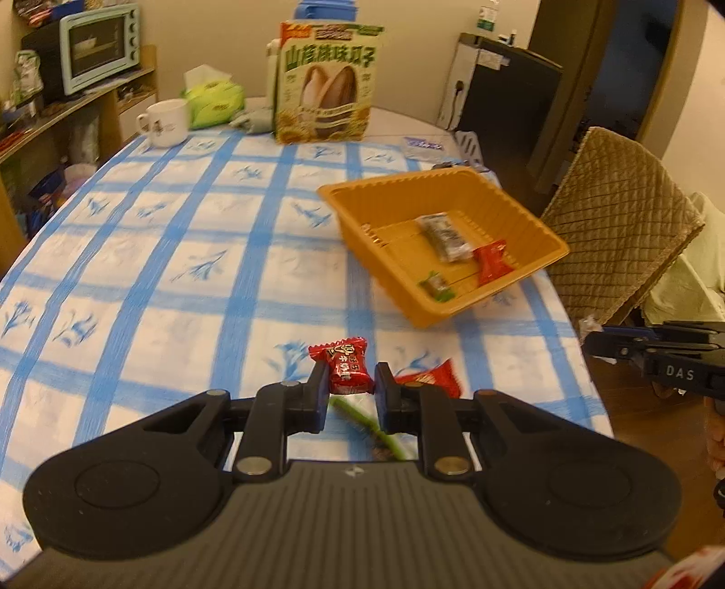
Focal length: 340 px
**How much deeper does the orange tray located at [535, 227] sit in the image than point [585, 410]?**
5.2 in

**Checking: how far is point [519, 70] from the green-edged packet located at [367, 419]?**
42.4 in

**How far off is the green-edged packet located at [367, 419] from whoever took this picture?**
9.3 in

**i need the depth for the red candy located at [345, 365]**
5.5 in

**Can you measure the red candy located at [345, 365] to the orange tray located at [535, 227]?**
16.0 in

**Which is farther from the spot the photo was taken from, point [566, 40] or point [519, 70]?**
point [566, 40]

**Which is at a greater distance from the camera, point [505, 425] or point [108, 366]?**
point [108, 366]

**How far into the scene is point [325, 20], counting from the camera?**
17.7 in

